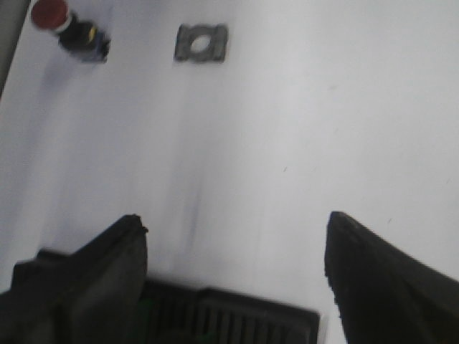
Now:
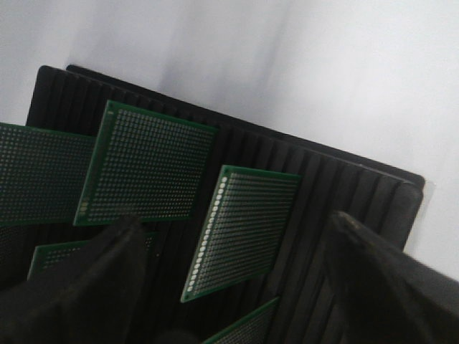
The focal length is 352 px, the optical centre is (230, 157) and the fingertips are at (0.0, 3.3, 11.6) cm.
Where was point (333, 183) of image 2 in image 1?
[242, 336]
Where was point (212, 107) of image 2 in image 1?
[150, 276]
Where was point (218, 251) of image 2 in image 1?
out of view
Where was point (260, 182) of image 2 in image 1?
out of view
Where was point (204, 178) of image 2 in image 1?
out of view
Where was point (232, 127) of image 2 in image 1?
[163, 296]
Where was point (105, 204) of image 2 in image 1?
out of view
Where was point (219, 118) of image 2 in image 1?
[154, 289]
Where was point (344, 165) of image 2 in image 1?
[247, 318]
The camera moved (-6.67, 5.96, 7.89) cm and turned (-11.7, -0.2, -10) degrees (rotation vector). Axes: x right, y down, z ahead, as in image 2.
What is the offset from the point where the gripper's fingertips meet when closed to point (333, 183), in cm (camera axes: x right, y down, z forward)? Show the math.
In image 1: (242, 336)
Lens distortion: small
With the camera's turn undone = (242, 336) rotated by (11.7, 0.2, 10) degrees = (219, 253)
Shift in x = 219 - 333 = -114 px
Pixels from centre = 219 - 230 = -11 px
Depth = (focal length * move right - pixels from centre * move ahead) / shift = (352 * (-6.67) - (-11) * 7.89) / (-114) = (-2347.84 - (-86.79)) / (-114) = -2261.05 / (-114) = 19.8 cm
Right of the camera = (x - centre x) * depth / focal length = (333 - 230) * 19.8 / 352 = 5.8 cm
Down from the camera = (y - centre y) * depth / focal length = (183 - 157) * 19.8 / 352 = 1.5 cm
From the fingertips = (right, down, depth) - fingertips = (5.8, 1.5, 19.8) - (0.0, 3.3, 11.6) = (5.8, -1.8, 8.2) cm
Between the fingers? no
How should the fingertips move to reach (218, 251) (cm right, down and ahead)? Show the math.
In image 1: out of view, so can't triangulate
Estimated depth ~ 15.7 cm
Right of the camera = (x - centre x) * depth / focal length = (218 - 230) * 15.7 / 352 = -0.5 cm
Down from the camera = (y - centre y) * depth / focal length = (251 - 157) * 15.7 / 352 = 4.2 cm
From the fingertips = (right, down, depth) - fingertips = (-0.5, 4.2, 15.7) - (0.0, 3.3, 11.6) = (-0.5, 0.9, 4.1) cm
Between the fingers? no
